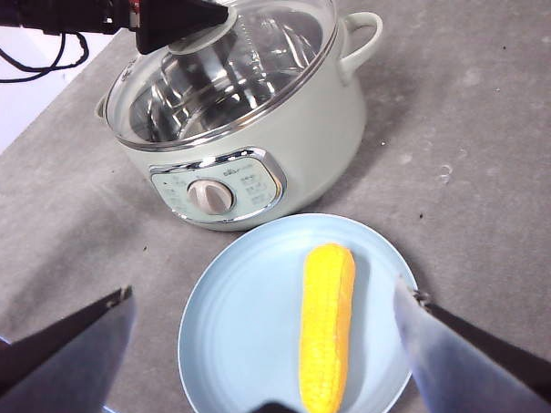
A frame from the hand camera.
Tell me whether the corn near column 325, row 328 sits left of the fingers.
no
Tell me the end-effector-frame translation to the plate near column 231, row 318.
left: 0.031 meters, down: 0.146 meters, forward: 0.195 meters
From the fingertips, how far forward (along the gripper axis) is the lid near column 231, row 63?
~0.408 meters
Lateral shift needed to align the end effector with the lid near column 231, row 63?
left: 0.041 meters
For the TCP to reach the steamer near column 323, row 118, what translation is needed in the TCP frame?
right: 0.049 meters, up: 0.024 meters, forward: 0.242 meters
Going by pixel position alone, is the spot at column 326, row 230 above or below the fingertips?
above
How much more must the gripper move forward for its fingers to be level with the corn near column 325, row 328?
~0.131 meters
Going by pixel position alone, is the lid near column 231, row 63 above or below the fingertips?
above
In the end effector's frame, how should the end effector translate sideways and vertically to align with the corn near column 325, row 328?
right: 0.043 meters, down: 0.109 meters
